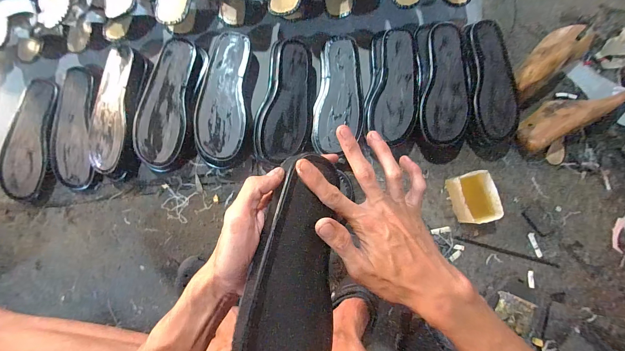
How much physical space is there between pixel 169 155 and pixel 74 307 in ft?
1.24

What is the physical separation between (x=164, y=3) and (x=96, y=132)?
0.28 meters

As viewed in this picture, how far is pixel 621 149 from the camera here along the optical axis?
23.38 inches

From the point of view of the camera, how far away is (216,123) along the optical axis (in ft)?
1.67

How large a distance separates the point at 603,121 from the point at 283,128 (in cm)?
68.3

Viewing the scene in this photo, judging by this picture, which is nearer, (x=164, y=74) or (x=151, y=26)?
(x=164, y=74)

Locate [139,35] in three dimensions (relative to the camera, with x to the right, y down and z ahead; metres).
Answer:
(-0.368, -0.297, 0.572)

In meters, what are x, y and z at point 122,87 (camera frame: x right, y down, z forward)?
(-0.367, -0.169, 0.522)

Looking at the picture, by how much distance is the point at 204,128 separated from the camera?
50.5cm

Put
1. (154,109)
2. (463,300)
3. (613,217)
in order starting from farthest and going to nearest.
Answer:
(613,217) > (154,109) > (463,300)

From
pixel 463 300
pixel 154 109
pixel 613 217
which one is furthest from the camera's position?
pixel 613 217

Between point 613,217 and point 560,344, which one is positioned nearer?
point 560,344

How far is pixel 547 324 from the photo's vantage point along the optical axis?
530 mm

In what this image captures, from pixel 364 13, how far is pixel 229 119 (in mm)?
390

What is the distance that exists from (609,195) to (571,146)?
0.13 meters

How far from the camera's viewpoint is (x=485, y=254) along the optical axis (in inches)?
21.82

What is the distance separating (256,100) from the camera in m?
0.55

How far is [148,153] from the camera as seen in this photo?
50.1 centimetres

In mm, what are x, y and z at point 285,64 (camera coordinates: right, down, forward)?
(-53, -218, 531)

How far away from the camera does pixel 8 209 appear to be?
0.56 m

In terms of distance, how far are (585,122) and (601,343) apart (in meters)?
0.42

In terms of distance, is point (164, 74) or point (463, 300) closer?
point (463, 300)

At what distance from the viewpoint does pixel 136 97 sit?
0.52 metres
